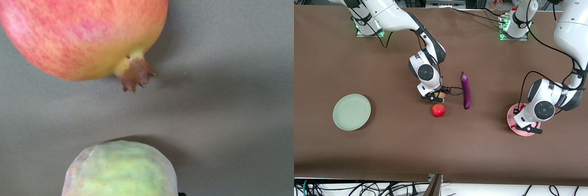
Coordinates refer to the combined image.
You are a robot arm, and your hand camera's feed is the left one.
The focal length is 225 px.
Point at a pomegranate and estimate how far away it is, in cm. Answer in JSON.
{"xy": [79, 24], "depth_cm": 8.5}
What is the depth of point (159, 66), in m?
0.145
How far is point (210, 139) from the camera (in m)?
0.153
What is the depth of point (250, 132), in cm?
14.8
